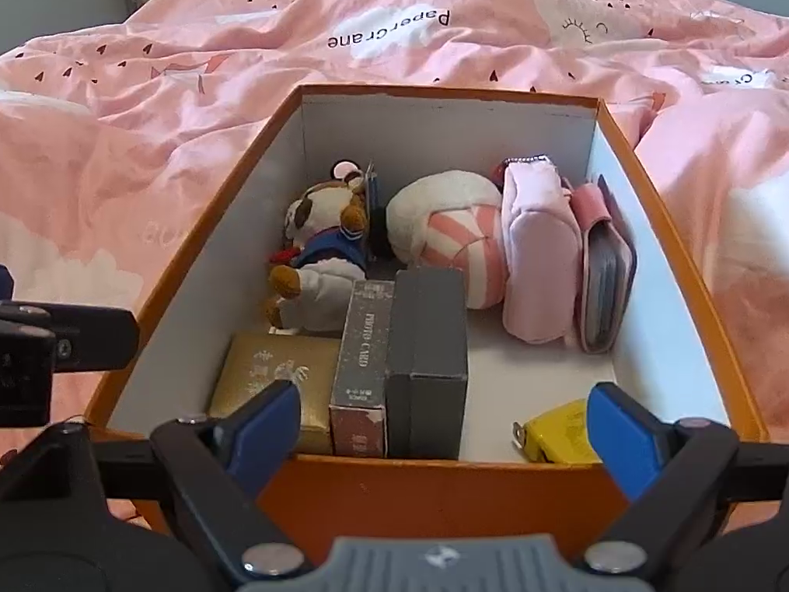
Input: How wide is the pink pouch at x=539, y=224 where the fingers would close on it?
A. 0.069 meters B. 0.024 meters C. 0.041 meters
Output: C.
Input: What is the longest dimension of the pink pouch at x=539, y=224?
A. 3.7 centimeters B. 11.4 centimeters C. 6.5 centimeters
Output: B.
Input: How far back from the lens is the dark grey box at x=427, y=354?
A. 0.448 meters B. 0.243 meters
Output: B.
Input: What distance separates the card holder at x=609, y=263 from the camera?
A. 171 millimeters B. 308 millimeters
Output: B.
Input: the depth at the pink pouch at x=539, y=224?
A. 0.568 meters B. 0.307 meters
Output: B.
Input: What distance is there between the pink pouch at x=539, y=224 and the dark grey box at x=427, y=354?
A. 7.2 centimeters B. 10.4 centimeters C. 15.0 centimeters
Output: B.
